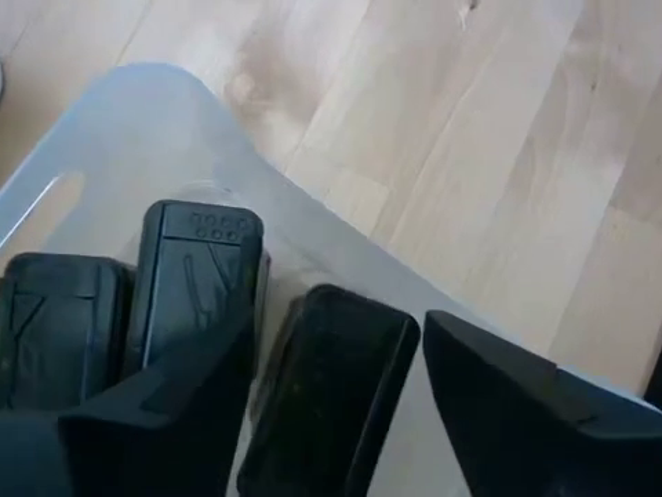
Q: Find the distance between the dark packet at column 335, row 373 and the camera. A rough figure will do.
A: roughly 0.10 m
